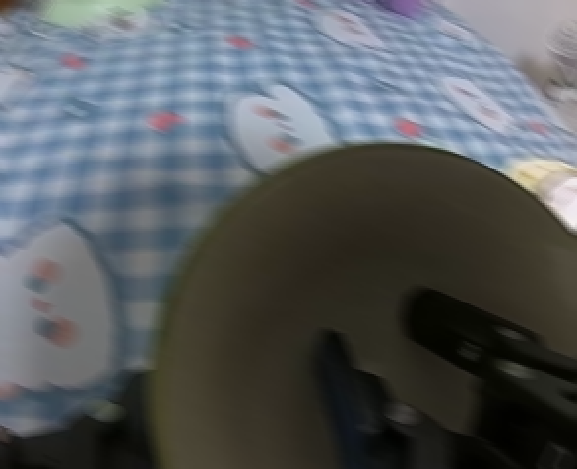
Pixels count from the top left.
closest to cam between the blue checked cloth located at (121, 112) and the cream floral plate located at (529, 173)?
The cream floral plate
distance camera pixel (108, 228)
19.8 centimetres
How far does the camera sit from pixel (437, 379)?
12.1 centimetres
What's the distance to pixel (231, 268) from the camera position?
9.3 centimetres
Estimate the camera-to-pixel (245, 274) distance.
9.7 centimetres
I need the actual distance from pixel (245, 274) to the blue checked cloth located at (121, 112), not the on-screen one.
22.1 centimetres
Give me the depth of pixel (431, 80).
35.5 centimetres
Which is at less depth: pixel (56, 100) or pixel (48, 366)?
Pixel (48, 366)
